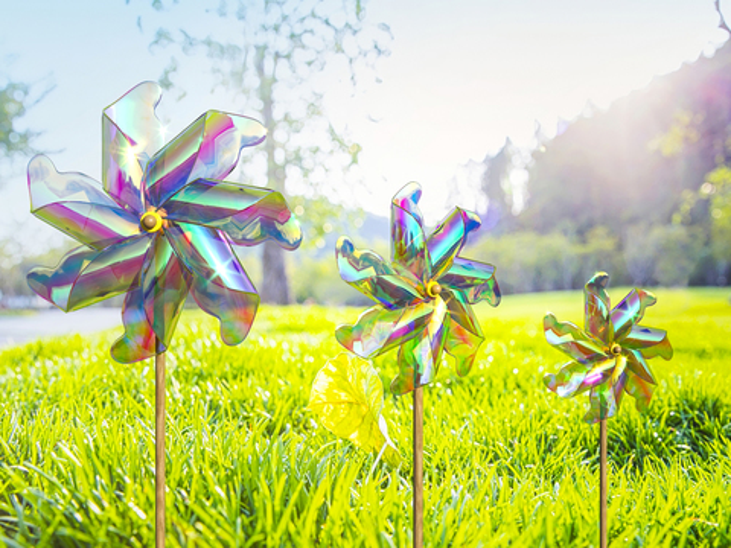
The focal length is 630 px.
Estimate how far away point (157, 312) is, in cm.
76.5
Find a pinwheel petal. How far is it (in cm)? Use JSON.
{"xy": [236, 212], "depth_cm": 75.9}
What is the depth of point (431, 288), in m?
0.796
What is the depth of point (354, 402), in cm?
92.7
